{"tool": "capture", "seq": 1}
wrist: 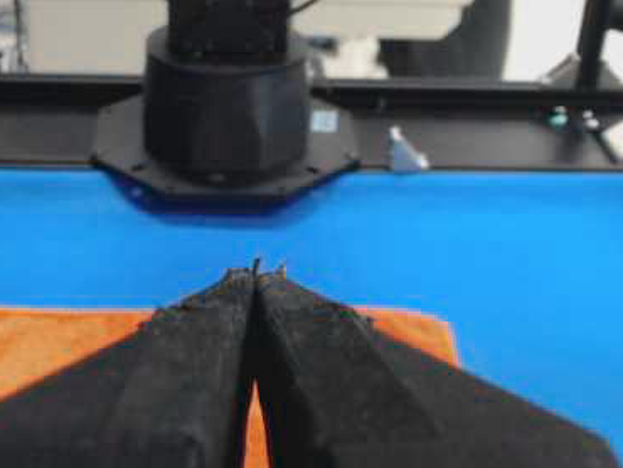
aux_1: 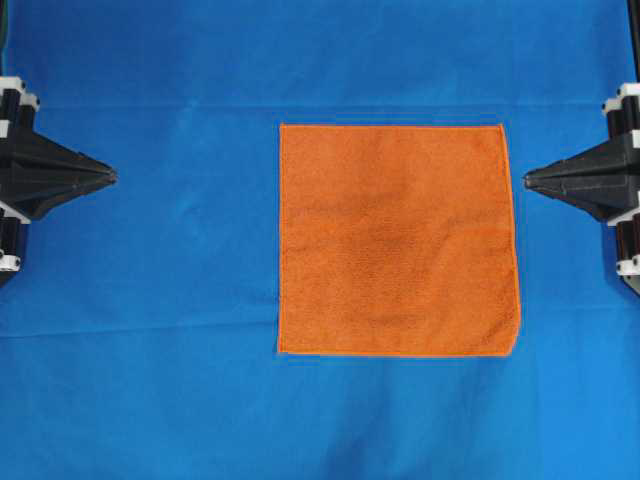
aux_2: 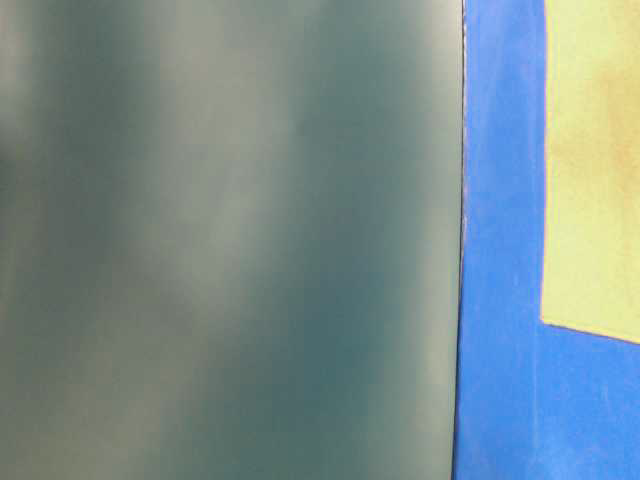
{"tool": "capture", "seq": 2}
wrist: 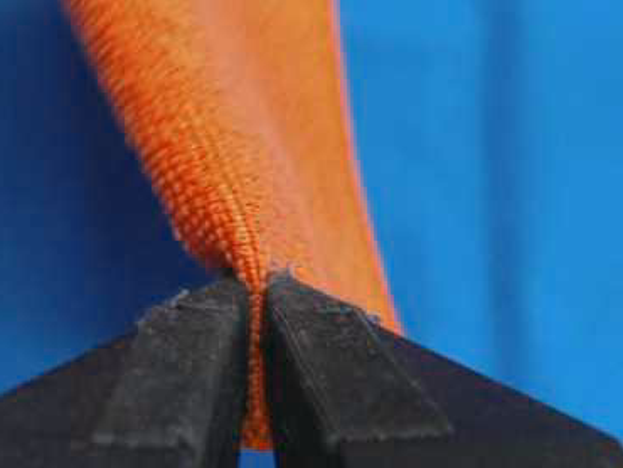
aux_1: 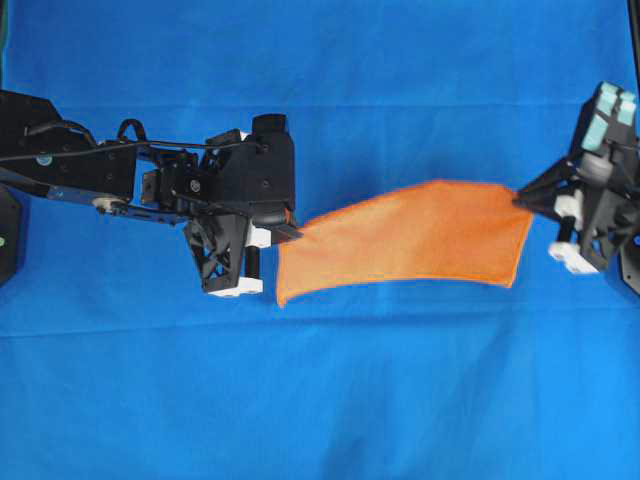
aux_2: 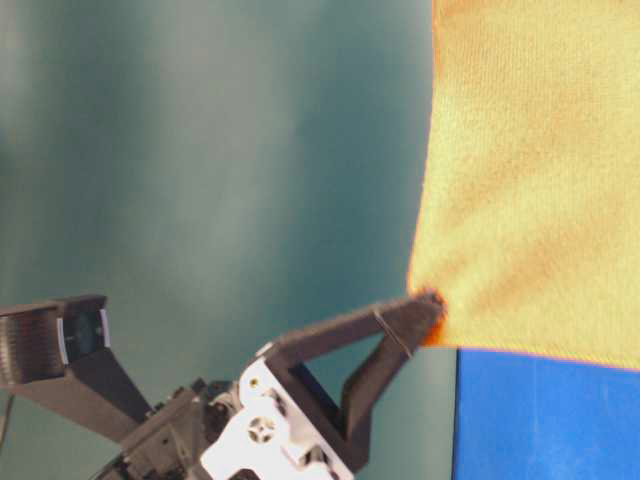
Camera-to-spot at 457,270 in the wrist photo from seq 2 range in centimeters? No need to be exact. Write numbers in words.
Thirty centimetres
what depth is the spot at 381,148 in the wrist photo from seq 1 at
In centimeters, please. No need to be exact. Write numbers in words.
Eighty-nine centimetres
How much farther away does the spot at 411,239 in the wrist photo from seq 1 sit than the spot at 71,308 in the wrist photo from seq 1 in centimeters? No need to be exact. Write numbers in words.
Ten centimetres
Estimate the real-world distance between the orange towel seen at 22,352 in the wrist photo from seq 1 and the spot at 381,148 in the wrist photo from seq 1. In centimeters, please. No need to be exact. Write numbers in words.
Thirty-eight centimetres
